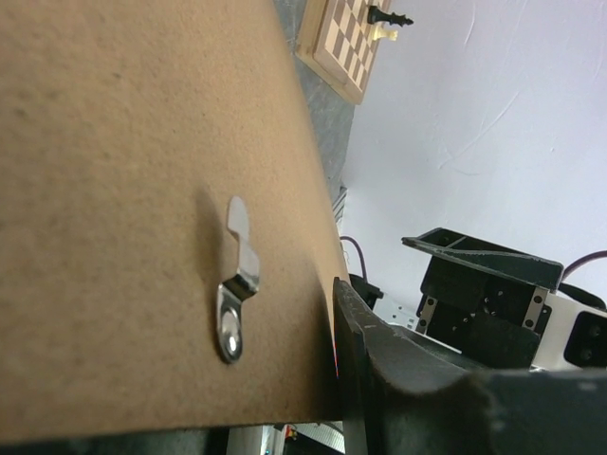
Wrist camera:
Can you tell if pixel x=435, y=280 is closer to the camera than pixel x=417, y=268? Answer in JSON. -> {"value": true}
Tell me the distance from the camera to pixel x=566, y=397. [cm] Answer in JSON. -> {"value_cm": 3.2}
From where this photo was taken, how far away is pixel x=456, y=115, in cm? Answer in JSON. -> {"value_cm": 77.1}
Which one is deeper in the image, pixel x=325, y=34 or pixel x=422, y=60? Answer in JSON. -> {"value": "pixel x=422, y=60"}
I want to know how far pixel x=347, y=36 is from the camera. [cm] Answer in JSON. -> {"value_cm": 53.5}
